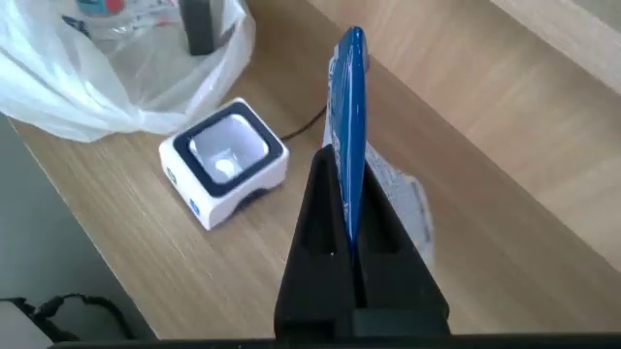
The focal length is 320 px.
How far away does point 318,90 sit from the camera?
49.4 centimetres

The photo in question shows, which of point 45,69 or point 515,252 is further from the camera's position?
point 515,252

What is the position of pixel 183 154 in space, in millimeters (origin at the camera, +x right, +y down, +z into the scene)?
(-129, -19, 328)

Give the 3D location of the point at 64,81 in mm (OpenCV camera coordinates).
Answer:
(-244, -92, 316)

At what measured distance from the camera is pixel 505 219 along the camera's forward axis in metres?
0.445

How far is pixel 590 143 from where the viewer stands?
371 mm

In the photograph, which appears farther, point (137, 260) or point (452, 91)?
point (452, 91)

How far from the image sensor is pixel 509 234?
436 millimetres

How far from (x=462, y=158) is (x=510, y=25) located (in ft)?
0.614

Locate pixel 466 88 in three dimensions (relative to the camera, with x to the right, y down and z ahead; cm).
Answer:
(22.0, -11.8, 44.1)

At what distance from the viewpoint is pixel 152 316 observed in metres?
0.309

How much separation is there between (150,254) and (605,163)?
0.526 meters

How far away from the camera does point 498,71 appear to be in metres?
0.400

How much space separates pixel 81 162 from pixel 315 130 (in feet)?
0.950

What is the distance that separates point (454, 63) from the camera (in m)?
0.435

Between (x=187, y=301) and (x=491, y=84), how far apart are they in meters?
0.447

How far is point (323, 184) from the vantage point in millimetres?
100

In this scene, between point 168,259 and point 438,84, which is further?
point 438,84

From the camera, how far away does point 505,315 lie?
383 mm

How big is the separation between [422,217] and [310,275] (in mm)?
377
